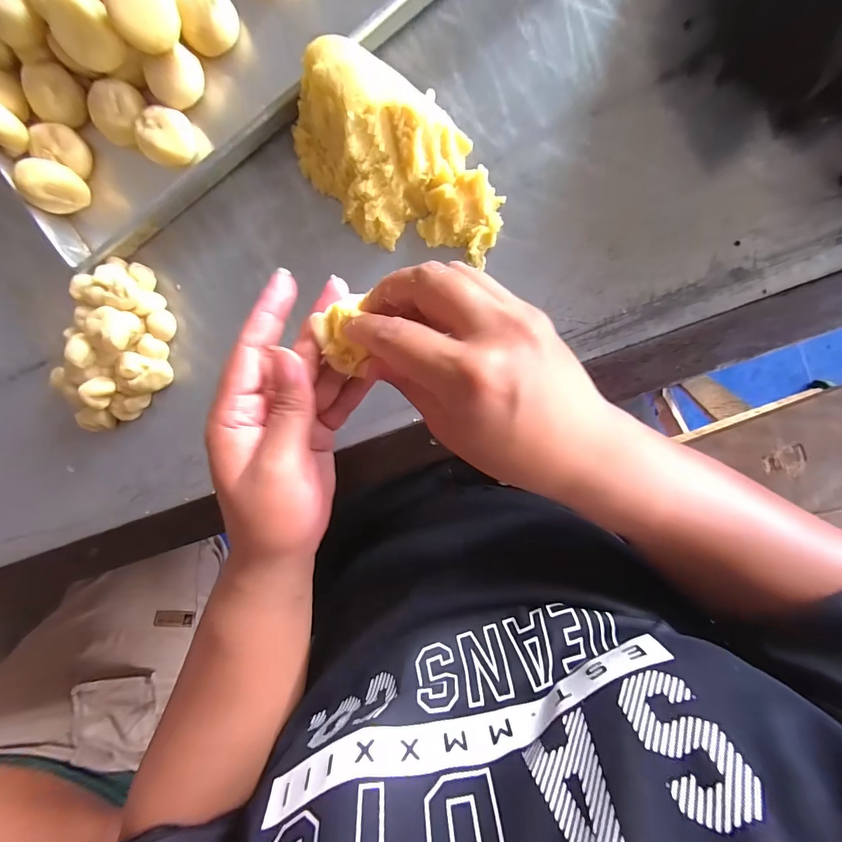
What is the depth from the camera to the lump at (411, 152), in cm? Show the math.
Edge pixels: (303, 57), (485, 264)
Real size across the view ≈ 18.0 cm
Apparent size = √((485 − 303)² + (264 − 57)²) = 276 px
Focal length ≈ 380 px
Depth = focal length × real size / apparent size = 380 × 18.0 / 276 = 24.8 cm
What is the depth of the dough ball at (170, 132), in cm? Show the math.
Edge pixels: (134, 136), (197, 136)
Real size across the view ≈ 4.7 cm
Apparent size = 197 − 134 = 63 px
Depth = focal length × real size / apparent size = 380 × 4.7 / 63 = 28.3 cm
